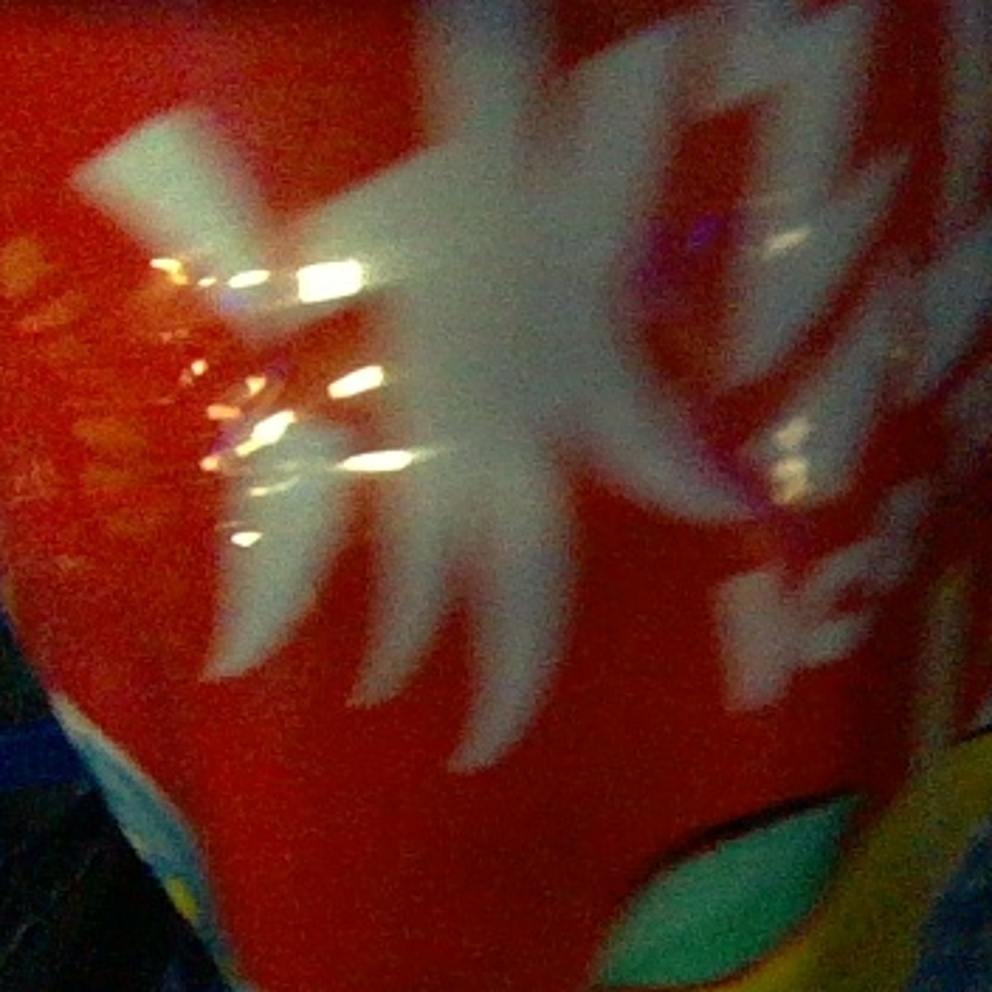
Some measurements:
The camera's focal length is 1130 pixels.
Is it a move to the right to line the TCP up with the drink at [480, 412]?
Answer: no
Using the camera on my hand, how far up or down is the drink at [480, 412] from where I point (millimetres)? A rough figure will do.
Answer: up by 44
Distance of the drink at [480, 412] from the lens (millimetres)? A rough figure will do. Leave out the unit.
Answer: 63
